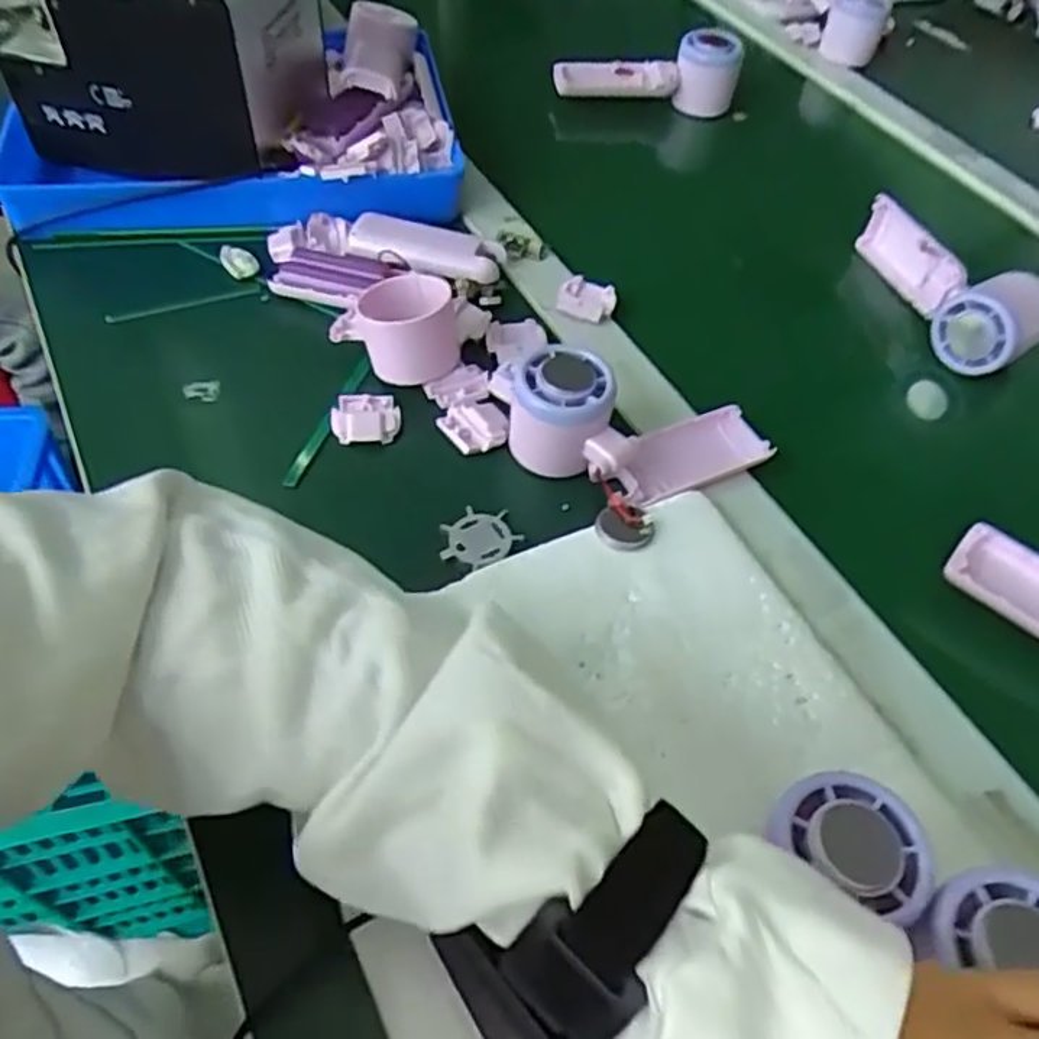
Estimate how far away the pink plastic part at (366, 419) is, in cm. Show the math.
Edges: (329, 419), (402, 419)
Real size ≈ 4.2 cm
Apparent size = 402 - 329 = 73 px
Focal length ≈ 820 px
Distance from the camera = focal length × real size / apparent size = 820 × 4.2 / 73 = 47.2 cm
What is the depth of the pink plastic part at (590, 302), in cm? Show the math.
Edges: (558, 291), (615, 308)
Real size ≈ 4.1 cm
Apparent size = √((615 - 558)² + (308 - 291)²) = 59 px
Distance from the camera = focal length × real size / apparent size = 820 × 4.1 / 59 = 57.0 cm
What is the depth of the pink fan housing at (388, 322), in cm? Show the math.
Edges: (329, 333), (460, 333)
Real size ≈ 7.9 cm
Apparent size = 460 - 329 = 131 px
Distance from the camera = focal length × real size / apparent size = 820 × 7.9 / 131 = 49.5 cm
